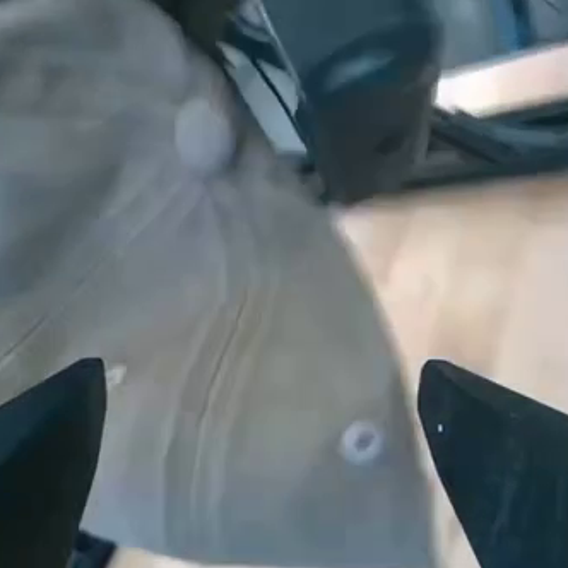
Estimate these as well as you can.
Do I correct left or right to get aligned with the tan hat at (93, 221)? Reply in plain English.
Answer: The side of the gripper that the tan hat at (93, 221) is on is the left.
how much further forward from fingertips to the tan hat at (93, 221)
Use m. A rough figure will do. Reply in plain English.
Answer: For the fingertips to be even with the tan hat at (93, 221), the arm must advance 0.04 m.
